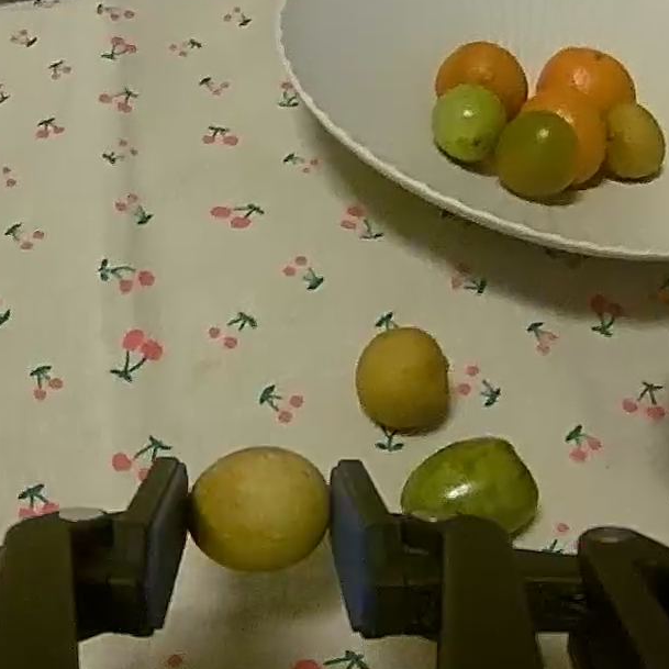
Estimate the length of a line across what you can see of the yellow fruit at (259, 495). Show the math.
Physical size ≈ 2.3 cm
Opposite edges: (258, 447), (261, 572)
Size in pixels = √((261 - 258)² + (572 - 447)²) = 125 px
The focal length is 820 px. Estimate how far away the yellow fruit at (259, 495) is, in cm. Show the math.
Distance from the camera = focal length × physical size / size in pixels = 820 × 2.3 / 125 = 15.1 cm
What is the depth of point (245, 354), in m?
0.241
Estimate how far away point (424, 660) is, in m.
0.179
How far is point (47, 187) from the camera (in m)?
0.283
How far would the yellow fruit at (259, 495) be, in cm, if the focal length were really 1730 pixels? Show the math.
Distance from the camera = focal length × physical size / size in pixels = 1730 × 2.3 / 125 = 31.8 cm
